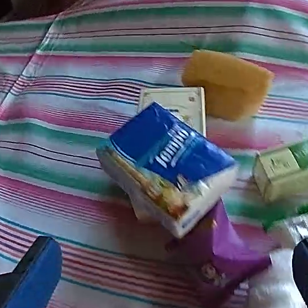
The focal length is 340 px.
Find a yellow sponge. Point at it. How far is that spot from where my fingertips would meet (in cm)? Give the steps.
Where the fingertips would meet: at (178, 238), depth ~ 12.9 cm
Yellow sponge: at (228, 84), depth ~ 25.2 cm
Forward = object depth - fingertip depth = 25.2 - 12.9 = 12.3 cm
Right of the fingertips ~ 3.8 cm
Down from the fingertips ~ -8.3 cm
Total distance = sqrt(forward**2 + right**2 + down**2) = sqrt(12.3**2 + 3.8**2 + (-8.3)**2) = 15.3 cm
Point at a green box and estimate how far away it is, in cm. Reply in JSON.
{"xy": [300, 166], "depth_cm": 21.4}
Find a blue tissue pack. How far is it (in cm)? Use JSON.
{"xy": [171, 169], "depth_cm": 17.6}
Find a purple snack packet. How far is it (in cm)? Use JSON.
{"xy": [217, 266], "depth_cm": 18.3}
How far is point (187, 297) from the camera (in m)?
0.206
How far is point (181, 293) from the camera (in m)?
0.208
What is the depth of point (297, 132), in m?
0.268
